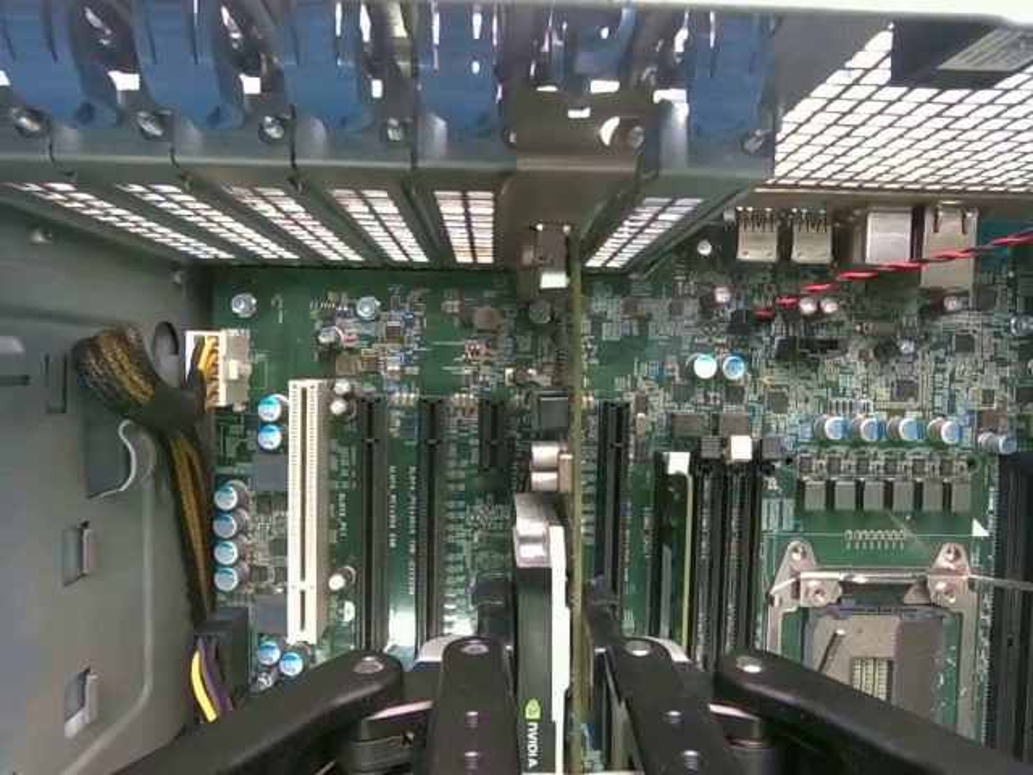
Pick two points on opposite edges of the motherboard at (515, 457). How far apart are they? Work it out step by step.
True size: about 27.4 cm
Edges: (216, 437), (997, 490)
Size in the image = sqrt((997 - 216)^2 + (490 - 437)^2) = 783 px
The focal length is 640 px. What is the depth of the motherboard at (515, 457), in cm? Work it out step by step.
Depth = focal length * true size / size in the image = 640 * 27.4 / 783 = 22.4 cm
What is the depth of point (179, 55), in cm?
9.2
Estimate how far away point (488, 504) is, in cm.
21.9
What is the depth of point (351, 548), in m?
0.22
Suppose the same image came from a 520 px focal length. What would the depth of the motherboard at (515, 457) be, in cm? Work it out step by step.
Depth = focal length * true size / size in the image = 520 * 27.4 / 783 = 18.2 cm
